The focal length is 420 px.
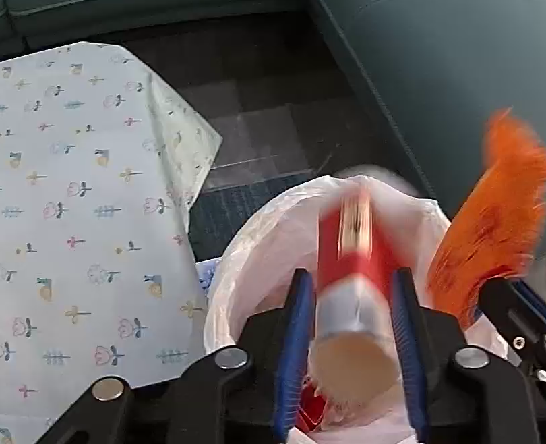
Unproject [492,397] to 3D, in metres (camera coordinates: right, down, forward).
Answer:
(0.038, 0.033, 0.063)

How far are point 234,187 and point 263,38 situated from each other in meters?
0.516

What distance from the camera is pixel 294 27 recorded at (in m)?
1.166

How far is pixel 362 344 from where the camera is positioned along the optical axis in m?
0.132

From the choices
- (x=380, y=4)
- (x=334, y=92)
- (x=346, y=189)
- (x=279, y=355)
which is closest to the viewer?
(x=279, y=355)

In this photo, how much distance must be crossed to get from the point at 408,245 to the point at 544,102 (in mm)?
418

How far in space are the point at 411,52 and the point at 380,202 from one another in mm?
373

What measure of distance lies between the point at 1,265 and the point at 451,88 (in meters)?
0.623

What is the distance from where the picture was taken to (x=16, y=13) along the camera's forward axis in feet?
2.114

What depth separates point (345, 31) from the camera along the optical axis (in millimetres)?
724

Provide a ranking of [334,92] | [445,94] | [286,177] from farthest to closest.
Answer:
[334,92] > [286,177] > [445,94]

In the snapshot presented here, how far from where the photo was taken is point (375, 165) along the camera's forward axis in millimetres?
970

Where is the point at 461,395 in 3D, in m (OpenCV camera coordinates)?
(0.035, 0.036, 0.072)

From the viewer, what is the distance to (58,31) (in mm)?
722

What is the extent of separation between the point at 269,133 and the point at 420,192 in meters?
0.465

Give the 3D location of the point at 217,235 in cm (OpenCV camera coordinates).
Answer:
(-11.3, 2.8, 83.8)

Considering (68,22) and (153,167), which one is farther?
(68,22)

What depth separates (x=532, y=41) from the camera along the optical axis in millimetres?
635

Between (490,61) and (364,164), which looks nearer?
(490,61)

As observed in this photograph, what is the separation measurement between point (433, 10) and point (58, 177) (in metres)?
0.660

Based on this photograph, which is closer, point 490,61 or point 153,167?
point 153,167

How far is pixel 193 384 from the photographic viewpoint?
7.7 centimetres

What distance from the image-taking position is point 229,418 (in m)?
0.074
